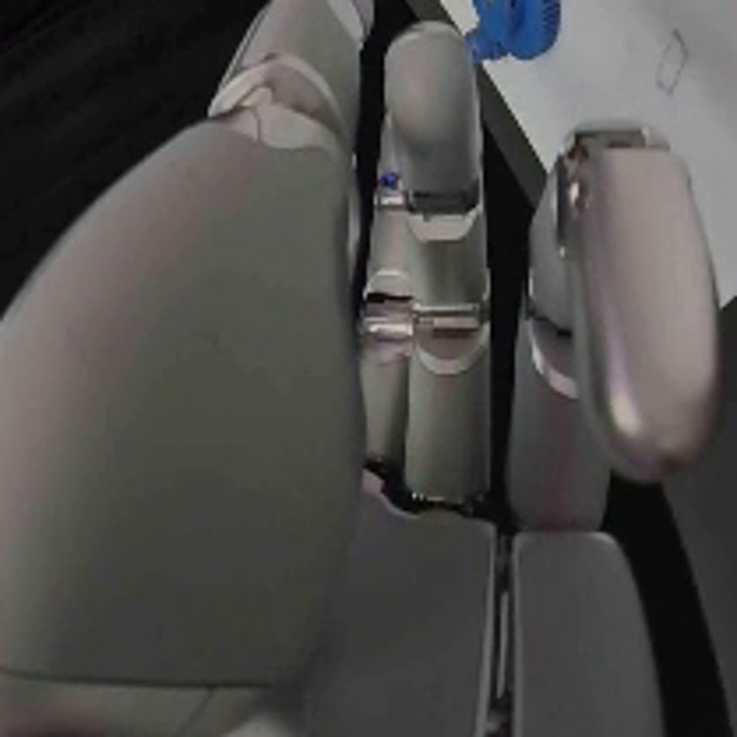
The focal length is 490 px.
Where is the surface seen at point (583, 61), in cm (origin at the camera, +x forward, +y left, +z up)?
(18.4, -10.0, 9.8)

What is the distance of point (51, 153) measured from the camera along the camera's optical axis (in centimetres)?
82.9

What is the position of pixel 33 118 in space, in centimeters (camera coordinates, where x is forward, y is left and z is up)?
(85.6, 78.2, 44.3)

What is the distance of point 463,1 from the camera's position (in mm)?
266

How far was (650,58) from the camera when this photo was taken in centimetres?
14.5

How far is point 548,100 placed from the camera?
22.8cm

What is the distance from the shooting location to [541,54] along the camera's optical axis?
200mm

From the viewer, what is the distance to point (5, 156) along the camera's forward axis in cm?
85.0

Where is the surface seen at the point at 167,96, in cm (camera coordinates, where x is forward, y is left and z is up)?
(81.6, 39.3, 42.6)

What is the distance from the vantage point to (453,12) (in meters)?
0.289

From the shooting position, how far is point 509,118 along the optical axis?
0.289 metres

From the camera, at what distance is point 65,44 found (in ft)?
2.912
